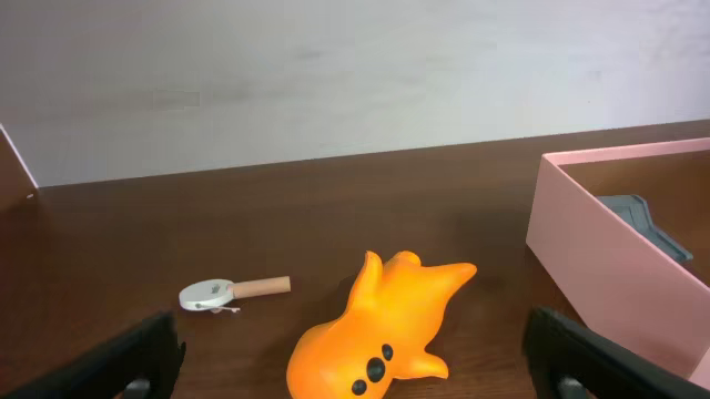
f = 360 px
Is the tan wooden handle to the left of the robot's fingers? Answer yes or no. Yes.
Can you tell me whether the orange toy is within 9 centimeters of the gripper's fingertips in a straight line? Answer yes or no. No.
would the tan wooden handle travel farther from the camera or closer to it on its way to the orange toy? Closer.
